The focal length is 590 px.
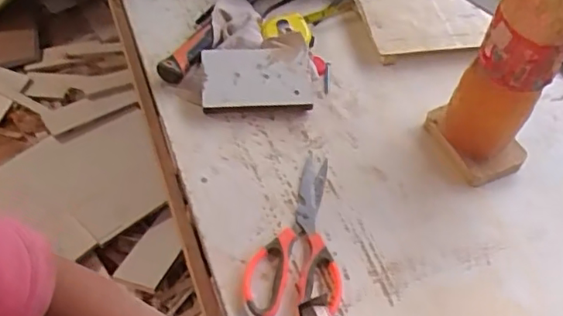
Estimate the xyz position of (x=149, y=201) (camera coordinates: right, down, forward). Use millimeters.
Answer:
(-331, 109, 1472)

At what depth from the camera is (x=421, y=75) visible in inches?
30.66

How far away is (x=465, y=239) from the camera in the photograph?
2.089 ft

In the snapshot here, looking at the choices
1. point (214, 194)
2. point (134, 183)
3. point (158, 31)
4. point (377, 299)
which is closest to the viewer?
point (377, 299)

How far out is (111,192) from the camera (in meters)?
1.500

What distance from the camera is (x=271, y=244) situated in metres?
0.613

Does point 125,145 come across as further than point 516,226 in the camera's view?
Yes

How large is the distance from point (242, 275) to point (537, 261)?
12.32 inches

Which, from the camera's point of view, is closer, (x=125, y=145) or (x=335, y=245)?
(x=335, y=245)

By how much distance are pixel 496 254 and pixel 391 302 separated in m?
0.133

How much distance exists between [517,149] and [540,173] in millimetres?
38

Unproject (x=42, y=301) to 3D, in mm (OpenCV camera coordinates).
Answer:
(-138, 83, 340)

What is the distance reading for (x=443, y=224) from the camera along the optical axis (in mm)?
643

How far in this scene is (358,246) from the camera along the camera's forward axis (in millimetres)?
629

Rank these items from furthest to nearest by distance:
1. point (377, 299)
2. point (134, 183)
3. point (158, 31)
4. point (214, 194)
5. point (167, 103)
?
point (134, 183)
point (158, 31)
point (167, 103)
point (214, 194)
point (377, 299)

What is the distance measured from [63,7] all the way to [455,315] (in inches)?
64.51

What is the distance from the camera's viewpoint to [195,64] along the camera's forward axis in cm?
75.2

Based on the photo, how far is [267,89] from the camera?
0.719 m

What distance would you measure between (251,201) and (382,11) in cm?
33.6

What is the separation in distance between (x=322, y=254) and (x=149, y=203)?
94.4 centimetres

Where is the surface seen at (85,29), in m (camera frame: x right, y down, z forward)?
(-0.602, -0.394, 1.805)

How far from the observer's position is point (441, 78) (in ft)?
2.515

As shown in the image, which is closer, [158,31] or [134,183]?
[158,31]
